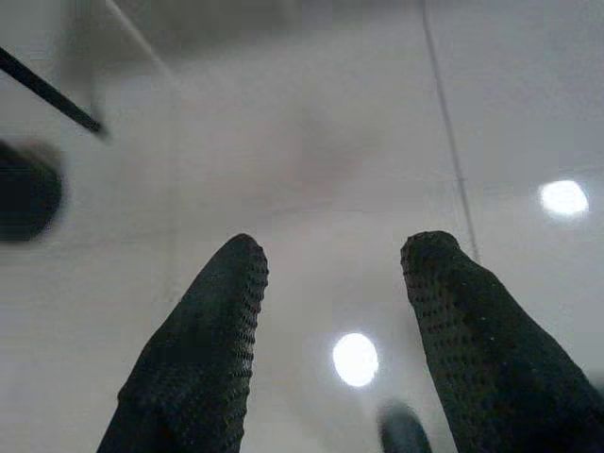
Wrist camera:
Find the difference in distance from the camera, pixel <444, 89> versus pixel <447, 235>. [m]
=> approx. 0.580m
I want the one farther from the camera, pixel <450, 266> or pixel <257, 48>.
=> pixel <257, 48>
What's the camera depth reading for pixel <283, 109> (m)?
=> approx. 0.759m
